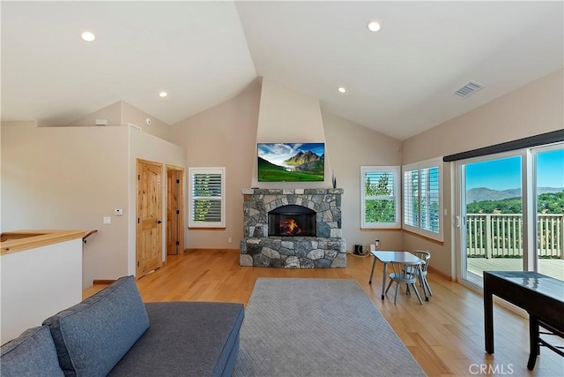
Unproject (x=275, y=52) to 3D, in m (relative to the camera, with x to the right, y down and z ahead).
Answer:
(-0.11, -2.29, 4.24)

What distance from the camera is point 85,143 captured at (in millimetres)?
4137

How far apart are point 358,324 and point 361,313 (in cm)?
27

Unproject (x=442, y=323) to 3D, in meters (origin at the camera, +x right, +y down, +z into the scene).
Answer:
(1.81, 1.52, 2.83)

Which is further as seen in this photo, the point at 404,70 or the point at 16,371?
the point at 404,70

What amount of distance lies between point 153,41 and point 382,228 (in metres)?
5.86

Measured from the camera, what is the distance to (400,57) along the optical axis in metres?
3.24

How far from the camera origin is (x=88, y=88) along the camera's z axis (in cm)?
393

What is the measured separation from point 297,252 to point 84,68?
4537 mm

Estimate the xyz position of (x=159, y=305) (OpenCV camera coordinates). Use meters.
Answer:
(-1.04, 1.00, 2.14)

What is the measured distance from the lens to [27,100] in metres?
3.83

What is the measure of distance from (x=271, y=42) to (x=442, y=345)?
445 cm

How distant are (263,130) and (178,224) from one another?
310cm

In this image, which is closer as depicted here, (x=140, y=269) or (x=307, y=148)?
(x=140, y=269)

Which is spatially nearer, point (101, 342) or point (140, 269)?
point (101, 342)

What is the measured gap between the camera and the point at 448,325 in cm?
279

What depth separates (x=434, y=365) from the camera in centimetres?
216

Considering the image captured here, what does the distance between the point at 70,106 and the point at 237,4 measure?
323cm

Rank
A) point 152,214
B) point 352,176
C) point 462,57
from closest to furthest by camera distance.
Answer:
point 462,57 → point 152,214 → point 352,176

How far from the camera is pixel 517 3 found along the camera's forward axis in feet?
6.99

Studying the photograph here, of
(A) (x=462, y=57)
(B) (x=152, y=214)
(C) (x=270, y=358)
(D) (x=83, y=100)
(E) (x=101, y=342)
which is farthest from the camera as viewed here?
(B) (x=152, y=214)

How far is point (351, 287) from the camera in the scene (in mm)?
3953

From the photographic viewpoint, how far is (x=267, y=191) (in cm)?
534
